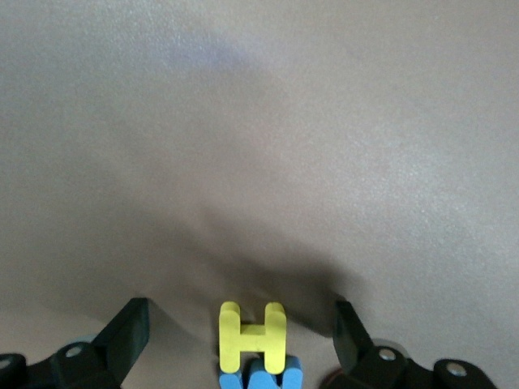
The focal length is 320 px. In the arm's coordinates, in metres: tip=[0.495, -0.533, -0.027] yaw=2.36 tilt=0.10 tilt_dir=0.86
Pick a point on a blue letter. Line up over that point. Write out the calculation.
Blue letter: at (258, 378)
Spot straight below the gripper: (242, 316)
Error right in the picture ≈ 0.008 m
Error up in the picture ≈ -0.014 m
Picture right, in the arm's axes = (cos(yaw), sin(yaw)) = (cos(2.36), sin(2.36)) = (-0.710, 0.704)
Picture up, in the arm's axes = (-sin(yaw), cos(yaw)) = (-0.704, -0.710)
Move = error right × picture right + error up × picture up = 0.008 × (-0.710, 0.704) + (-0.014) × (-0.704, -0.710) = (0.004, 0.016) m
New position = tip + move = (0.495, -0.533) + (0.004, 0.016) = (0.499, -0.517) m
Length of the move = √(0.004² + 0.016²) = 0.016 m
Lined up to begin with (within 0.02 m)? 0.016 < 0.02, so yes
